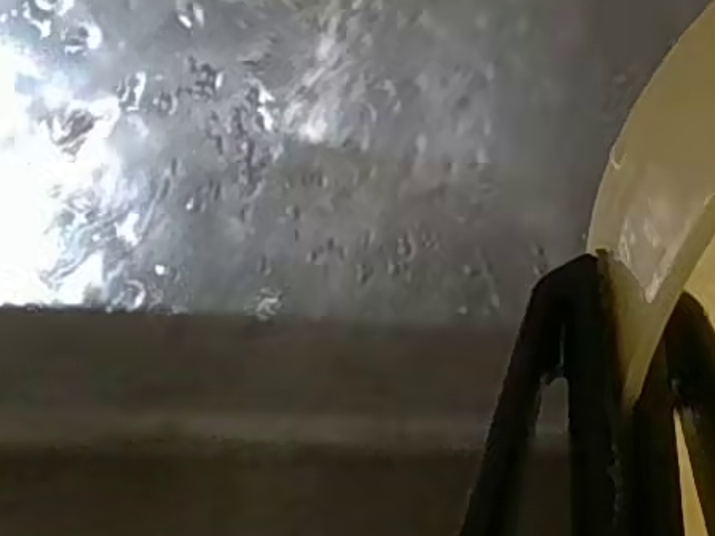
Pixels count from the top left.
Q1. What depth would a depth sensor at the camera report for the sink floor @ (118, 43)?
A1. 35.4 cm.

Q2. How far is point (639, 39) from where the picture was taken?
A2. 39.8 cm.

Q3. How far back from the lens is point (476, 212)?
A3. 40.9 cm.

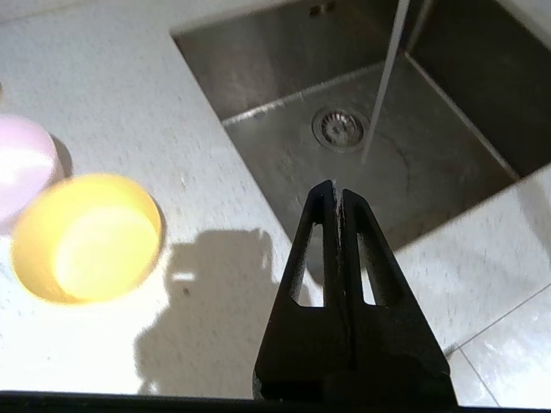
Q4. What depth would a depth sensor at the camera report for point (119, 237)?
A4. 38.2 cm.

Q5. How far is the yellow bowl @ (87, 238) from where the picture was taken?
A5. 38.2 cm.

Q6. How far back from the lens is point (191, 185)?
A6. 41.1 cm.

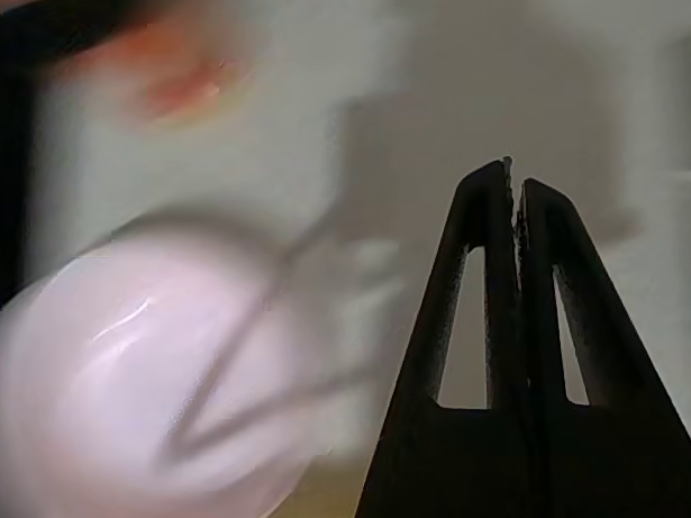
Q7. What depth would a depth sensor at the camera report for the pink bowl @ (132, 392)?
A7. 32.8 cm.

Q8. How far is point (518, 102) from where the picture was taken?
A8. 32.2 cm.

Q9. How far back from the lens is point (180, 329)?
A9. 32.6 cm.

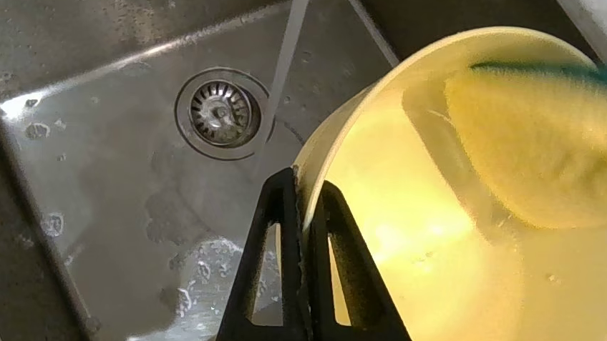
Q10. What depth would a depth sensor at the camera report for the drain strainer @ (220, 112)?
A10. 55.8 cm.

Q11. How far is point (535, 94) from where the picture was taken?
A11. 14.8 cm.

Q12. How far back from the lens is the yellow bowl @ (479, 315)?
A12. 17.3 cm.

